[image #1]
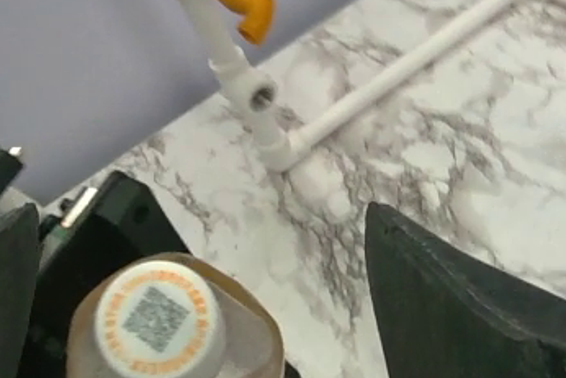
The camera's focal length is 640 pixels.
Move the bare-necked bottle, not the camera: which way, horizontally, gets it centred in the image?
right
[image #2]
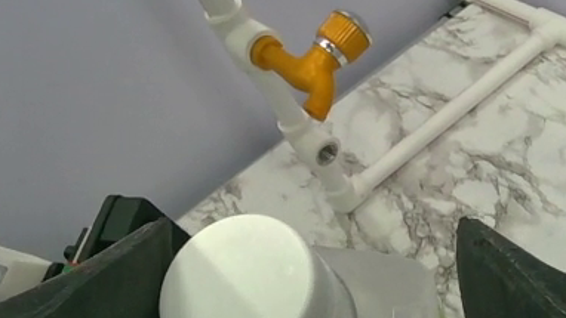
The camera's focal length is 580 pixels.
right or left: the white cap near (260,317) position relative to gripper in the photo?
left
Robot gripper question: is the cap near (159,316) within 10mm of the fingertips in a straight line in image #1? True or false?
false
